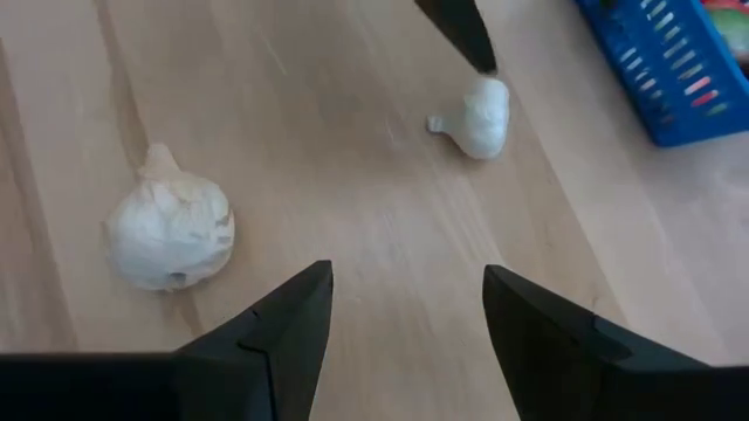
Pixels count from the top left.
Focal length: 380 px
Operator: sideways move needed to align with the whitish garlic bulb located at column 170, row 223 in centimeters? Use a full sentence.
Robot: The left/right gap between the gripper fingers and the whitish garlic bulb located at column 170, row 223 measures 8.0 centimeters left.
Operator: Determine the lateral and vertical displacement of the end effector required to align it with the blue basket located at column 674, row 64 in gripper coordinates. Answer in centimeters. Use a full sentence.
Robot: The sideways and vertical offset from the gripper's axis to the blue basket located at column 674, row 64 is 13.5 centimeters right and 5.9 centimeters up.
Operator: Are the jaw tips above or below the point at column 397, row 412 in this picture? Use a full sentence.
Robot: The jaw tips appear above the point at column 397, row 412 in the picture.
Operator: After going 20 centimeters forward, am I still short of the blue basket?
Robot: No
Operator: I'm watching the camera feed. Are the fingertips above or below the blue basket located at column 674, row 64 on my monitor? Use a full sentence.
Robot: The fingertips appear below the blue basket located at column 674, row 64 in the picture.
